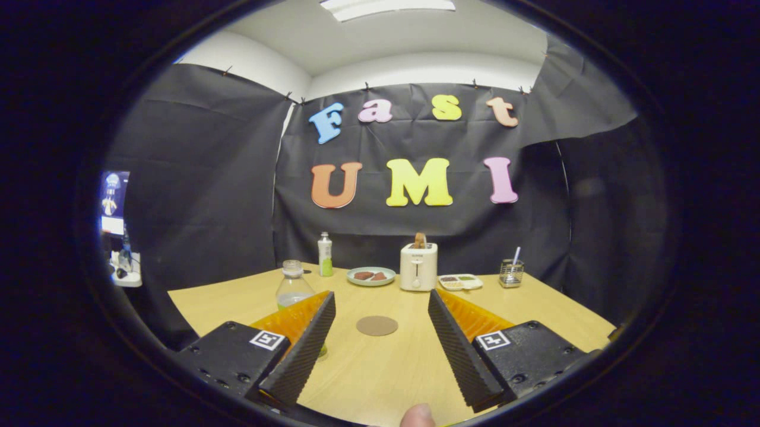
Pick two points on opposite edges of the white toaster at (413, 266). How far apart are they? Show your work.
Physical size ≈ 12.5 cm
Endpoints: (399, 266), (436, 267)
Size in pixels = sqrt((436 - 399)^2 + (267 - 266)^2) = 37 px
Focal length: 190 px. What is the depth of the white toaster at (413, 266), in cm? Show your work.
Distance = focal length * physical size / size in pixels = 190 * 12.5 / 37 = 64.2 cm
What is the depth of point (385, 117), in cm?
103.5
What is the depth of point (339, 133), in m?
1.099
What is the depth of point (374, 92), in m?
1.077
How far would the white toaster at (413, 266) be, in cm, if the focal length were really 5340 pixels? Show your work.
Distance = focal length * physical size / size in pixels = 5340 * 12.5 / 37 = 1804.1 cm
